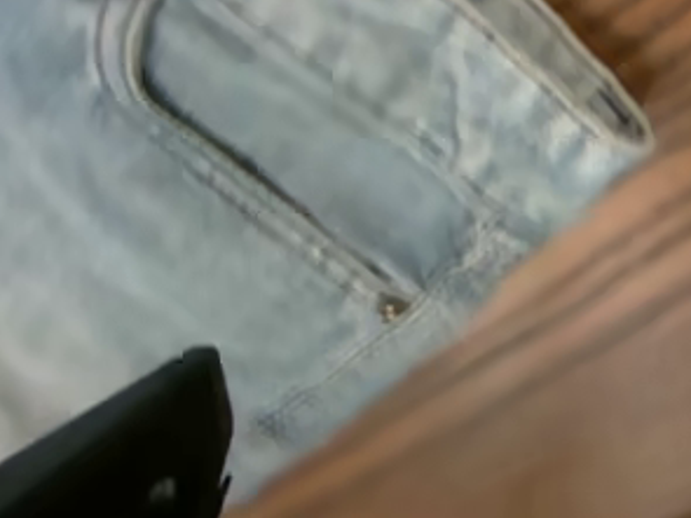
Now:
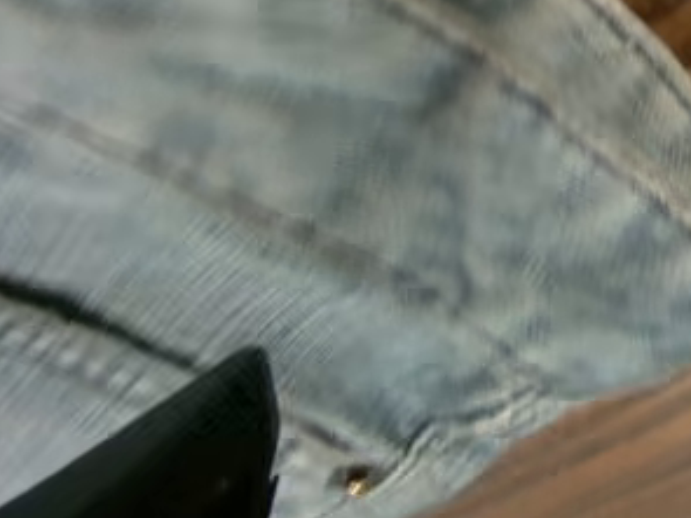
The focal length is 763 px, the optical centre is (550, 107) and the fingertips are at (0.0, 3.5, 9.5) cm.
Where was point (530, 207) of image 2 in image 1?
[487, 91]
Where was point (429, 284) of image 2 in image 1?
[439, 145]
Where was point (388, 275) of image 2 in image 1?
[418, 138]
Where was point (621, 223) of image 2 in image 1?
[530, 99]
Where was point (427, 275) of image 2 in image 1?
[438, 138]
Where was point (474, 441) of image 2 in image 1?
[464, 277]
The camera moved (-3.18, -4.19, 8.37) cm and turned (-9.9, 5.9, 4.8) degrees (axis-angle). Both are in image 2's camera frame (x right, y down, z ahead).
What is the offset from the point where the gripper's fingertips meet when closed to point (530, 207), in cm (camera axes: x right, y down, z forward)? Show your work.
Match in image 1: (487, 91)
Lens distortion: small
Without the rotation = (487, 91) rotated by (9.9, -5.9, -4.8) degrees = (398, -35)
Disparity in y = -35 - 207 = -242 px
Pixels from centre = -35 - 107 = -142 px
Depth = (focal length * move down - pixels from centre * move ahead) / disparity = (763 * (-4.19) - (-142) * 8.37) / (-242) = (-3196.97 - (-1188.54)) / (-242) = -2008.43 / (-242) = 8.3 cm
Right of the camera = (x - centre x) * depth / focal length = (530 - 550) * 8.3 / 763 = -0.2 cm
Down from the camera = (y - centre y) * depth / focal length = (207 - 107) * 8.3 / 763 = 1.1 cm
Offset = (right, down, depth) - fingertips = (-0.2, 1.1, 8.3) - (0.0, 3.5, 9.5) = (-0.2, -2.4, -1.2) cm
Between the fingers? no
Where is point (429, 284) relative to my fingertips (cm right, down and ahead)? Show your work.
Match in image 1: (439, 145)
Lens distortion: small
Without the rotation = (439, 145) rotated by (9.9, -5.9, -4.8) degrees = (354, 25)
Disparity in y = 25 - 284 = -259 px
Pixels from centre = 25 - 107 = -82 px
Depth = (focal length * move down - pixels from centre * move ahead) / disparity = (763 * (-4.19) - (-82) * 8.37) / (-259) = (-3196.97 - (-686.34)) / (-259) = -2510.63 / (-259) = 9.7 cm
Right of the camera = (x - centre x) * depth / focal length = (429 - 550) * 9.7 / 763 = -1.5 cm
Down from the camera = (y - centre y) * depth / focal length = (284 - 107) * 9.7 / 763 = 2.3 cm
Offset = (right, down, depth) - fingertips = (-1.5, 2.3, 9.7) - (0.0, 3.5, 9.5) = (-1.5, -1.2, 0.2) cm
Between the fingers? maybe
